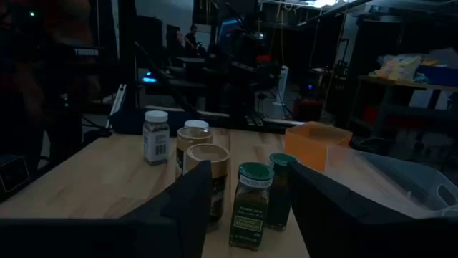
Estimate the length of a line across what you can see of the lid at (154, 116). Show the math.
Actual size ≈ 4.2 cm
Edges: (145, 116), (167, 116)
Size in pixels = 167 - 145 = 22 px
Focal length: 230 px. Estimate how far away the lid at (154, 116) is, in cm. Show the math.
Depth = focal length · actual size / size in pixels = 230 · 4.2 / 22 = 43.9 cm
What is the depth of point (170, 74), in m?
1.343
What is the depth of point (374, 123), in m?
2.853
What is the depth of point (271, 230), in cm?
34.3
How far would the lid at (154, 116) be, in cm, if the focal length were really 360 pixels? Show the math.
Depth = focal length · actual size / size in pixels = 360 · 4.2 / 22 = 68.7 cm
